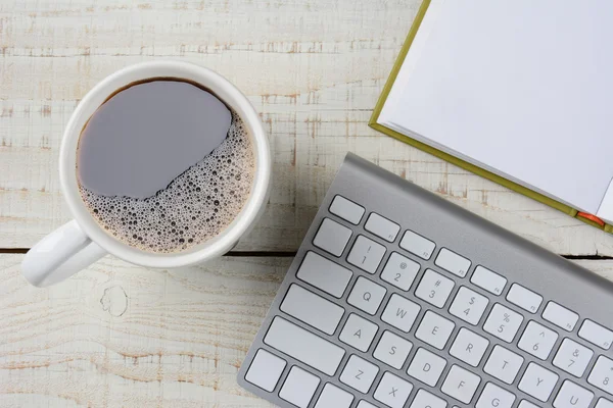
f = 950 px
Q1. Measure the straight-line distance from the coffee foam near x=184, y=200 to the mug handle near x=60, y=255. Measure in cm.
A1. 6.4 cm

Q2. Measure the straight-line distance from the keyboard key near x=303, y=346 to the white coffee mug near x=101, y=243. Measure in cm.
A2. 12.4 cm

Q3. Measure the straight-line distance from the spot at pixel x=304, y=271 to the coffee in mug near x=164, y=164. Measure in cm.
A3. 9.0 cm

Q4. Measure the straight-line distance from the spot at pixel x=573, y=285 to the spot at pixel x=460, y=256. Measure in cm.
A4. 5.8 cm

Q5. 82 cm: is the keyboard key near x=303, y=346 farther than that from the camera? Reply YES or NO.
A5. NO

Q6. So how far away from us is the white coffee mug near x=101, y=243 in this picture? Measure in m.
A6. 0.403 m

